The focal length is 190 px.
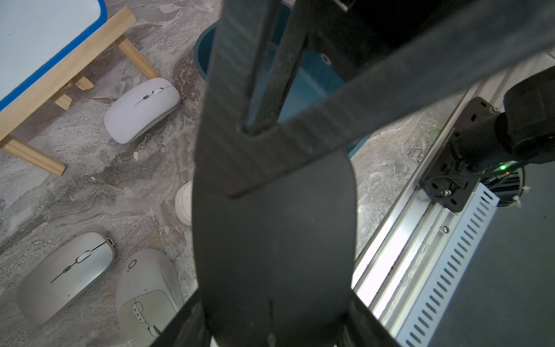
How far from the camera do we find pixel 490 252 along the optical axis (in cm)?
28.8

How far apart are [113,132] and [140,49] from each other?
0.14 m

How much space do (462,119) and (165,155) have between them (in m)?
0.48

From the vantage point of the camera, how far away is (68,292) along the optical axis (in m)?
0.23

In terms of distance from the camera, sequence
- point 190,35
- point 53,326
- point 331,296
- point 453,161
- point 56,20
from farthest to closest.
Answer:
point 190,35, point 453,161, point 53,326, point 56,20, point 331,296

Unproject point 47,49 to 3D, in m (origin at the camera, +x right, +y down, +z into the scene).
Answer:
(-0.232, -0.123, 0.200)

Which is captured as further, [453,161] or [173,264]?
[453,161]

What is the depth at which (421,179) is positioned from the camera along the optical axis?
0.30 metres

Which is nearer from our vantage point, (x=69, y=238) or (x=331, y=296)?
(x=331, y=296)

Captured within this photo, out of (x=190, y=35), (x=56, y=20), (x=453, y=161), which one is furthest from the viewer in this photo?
(x=190, y=35)

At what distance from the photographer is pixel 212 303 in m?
0.06

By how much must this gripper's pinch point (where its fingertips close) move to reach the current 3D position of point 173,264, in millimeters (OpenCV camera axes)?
(-131, 57, 160)

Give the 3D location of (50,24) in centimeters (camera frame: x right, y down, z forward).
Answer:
(-22.2, -14.3, 19.4)

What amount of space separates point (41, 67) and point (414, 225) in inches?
19.37

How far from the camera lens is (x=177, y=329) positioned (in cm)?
6.3

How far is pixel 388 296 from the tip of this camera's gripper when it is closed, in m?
0.26

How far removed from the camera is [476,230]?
11.56 inches

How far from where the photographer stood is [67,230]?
25.5 cm

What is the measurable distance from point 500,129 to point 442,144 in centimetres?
7.0

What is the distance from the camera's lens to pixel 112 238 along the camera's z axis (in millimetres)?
257

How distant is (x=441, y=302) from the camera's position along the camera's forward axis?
269 millimetres

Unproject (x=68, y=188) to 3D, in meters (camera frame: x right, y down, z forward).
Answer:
(-0.278, 0.014, 0.265)

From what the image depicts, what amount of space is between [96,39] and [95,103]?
4.30 inches

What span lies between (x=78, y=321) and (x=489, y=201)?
59.8 cm

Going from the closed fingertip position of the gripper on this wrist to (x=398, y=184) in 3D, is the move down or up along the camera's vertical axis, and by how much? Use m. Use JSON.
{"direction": "up", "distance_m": 0.039}

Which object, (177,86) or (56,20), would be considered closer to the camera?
(56,20)

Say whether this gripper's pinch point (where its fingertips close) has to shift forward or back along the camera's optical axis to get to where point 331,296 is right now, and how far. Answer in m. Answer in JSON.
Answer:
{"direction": "back", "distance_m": 0.036}
